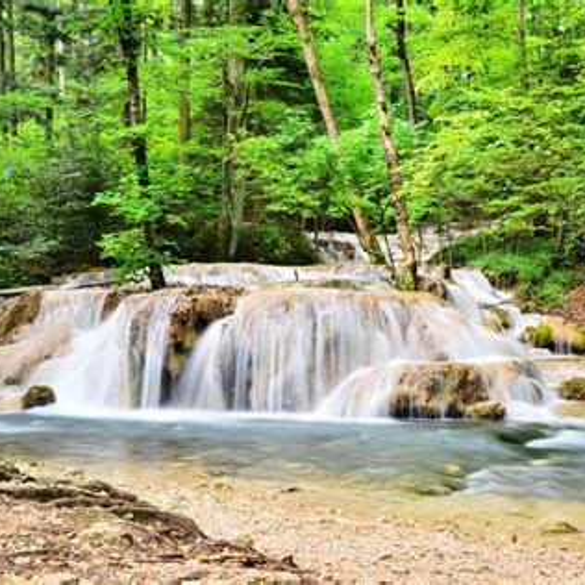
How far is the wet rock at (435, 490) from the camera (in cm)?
593.6
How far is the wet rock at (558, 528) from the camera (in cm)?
469.9
